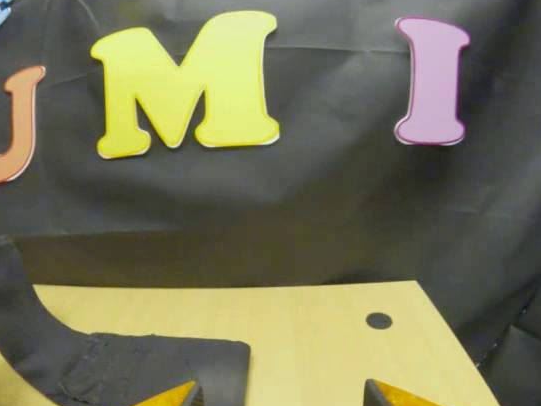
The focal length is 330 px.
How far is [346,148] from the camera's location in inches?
23.48

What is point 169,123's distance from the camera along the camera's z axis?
59.1cm

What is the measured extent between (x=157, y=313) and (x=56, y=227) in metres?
0.333

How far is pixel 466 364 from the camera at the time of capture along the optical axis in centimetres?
39.7

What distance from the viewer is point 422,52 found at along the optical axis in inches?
21.27

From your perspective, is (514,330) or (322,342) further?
(514,330)

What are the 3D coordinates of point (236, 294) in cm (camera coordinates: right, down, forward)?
(-7.5, 22.4, 67.1)

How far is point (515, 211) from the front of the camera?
0.585 metres

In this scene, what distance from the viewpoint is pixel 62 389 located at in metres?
0.344

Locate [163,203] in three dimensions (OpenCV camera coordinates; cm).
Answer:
(-21.6, -0.4, 62.9)

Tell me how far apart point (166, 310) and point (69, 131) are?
0.494m

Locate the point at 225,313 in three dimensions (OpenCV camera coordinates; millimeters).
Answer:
(-93, 249, 607)

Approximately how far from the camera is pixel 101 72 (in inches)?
22.16

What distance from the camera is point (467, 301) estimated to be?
2.164ft

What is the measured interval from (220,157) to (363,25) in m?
0.426

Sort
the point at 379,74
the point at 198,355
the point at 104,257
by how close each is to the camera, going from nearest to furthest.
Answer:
the point at 198,355 → the point at 379,74 → the point at 104,257

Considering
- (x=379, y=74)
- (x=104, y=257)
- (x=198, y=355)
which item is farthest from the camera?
(x=104, y=257)

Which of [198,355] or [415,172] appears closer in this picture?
[198,355]

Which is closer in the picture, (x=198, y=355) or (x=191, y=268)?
(x=198, y=355)

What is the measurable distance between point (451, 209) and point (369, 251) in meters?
0.210

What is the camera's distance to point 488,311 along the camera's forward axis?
2.156 ft

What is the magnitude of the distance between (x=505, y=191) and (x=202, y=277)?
2.374 feet

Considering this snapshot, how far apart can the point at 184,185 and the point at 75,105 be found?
1.089 ft
